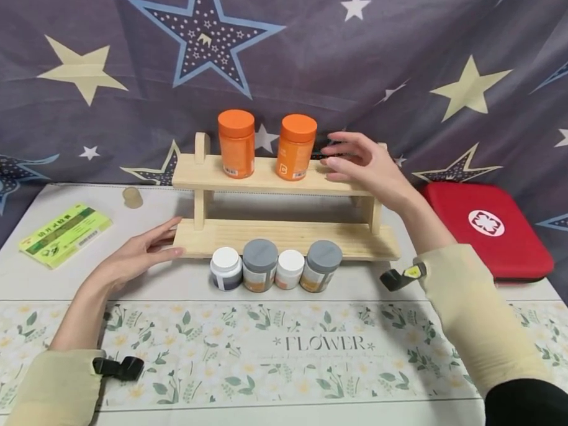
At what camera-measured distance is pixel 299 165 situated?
0.475 metres

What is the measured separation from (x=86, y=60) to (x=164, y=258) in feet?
1.109

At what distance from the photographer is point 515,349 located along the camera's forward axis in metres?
0.309

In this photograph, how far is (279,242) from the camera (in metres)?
0.523

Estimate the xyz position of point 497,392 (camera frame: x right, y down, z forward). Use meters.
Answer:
(0.212, 0.199, 0.298)

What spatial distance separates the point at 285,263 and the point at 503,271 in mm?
366

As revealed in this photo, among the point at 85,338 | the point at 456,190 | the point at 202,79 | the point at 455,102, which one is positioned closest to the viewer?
the point at 85,338

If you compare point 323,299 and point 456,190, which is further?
point 456,190

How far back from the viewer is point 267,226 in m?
0.546

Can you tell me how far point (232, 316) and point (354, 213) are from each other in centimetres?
33.0

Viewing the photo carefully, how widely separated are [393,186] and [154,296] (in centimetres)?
41.2

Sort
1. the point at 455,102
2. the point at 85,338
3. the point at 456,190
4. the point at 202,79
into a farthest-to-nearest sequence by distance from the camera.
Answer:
1. the point at 456,190
2. the point at 455,102
3. the point at 202,79
4. the point at 85,338

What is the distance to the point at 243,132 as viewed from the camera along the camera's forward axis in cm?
42.3

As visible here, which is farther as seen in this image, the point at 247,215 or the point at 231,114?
the point at 247,215

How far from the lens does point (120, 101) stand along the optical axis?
0.502 metres

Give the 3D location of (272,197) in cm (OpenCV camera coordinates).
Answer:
(-2.6, -3.9, 66.0)

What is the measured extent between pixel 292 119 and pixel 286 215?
9.25 inches

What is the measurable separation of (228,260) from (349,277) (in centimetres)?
22.2

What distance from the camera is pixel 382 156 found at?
429 millimetres

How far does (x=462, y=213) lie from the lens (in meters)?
0.588

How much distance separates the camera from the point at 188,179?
0.483 meters

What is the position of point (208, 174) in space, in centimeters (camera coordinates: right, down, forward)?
(-12.4, -7.0, 49.4)

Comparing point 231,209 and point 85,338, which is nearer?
point 85,338
